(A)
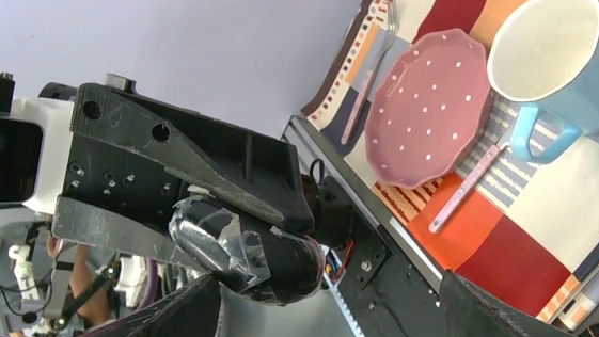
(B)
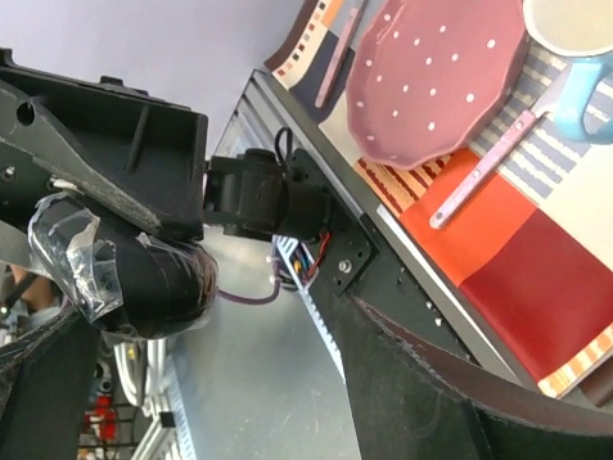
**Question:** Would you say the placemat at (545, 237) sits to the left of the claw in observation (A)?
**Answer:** No.

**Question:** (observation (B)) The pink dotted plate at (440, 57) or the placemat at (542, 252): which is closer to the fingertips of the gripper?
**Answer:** The placemat.

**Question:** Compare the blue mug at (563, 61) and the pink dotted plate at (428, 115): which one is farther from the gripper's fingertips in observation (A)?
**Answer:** The pink dotted plate.

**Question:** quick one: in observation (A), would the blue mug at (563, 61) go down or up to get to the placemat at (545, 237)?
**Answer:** Down.

